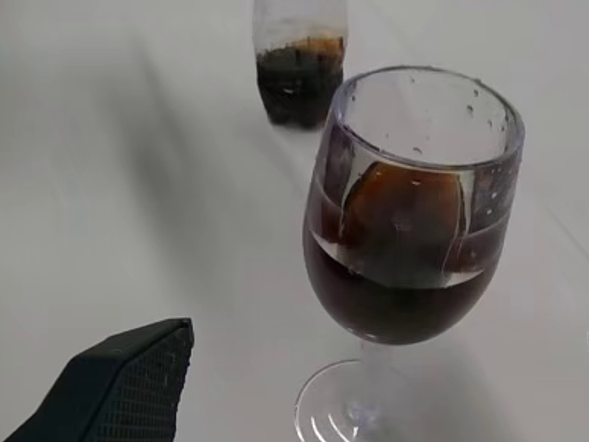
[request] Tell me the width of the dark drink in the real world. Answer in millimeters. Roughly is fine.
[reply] around 63 mm
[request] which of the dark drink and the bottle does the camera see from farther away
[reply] the bottle
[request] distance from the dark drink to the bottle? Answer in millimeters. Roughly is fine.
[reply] around 281 mm
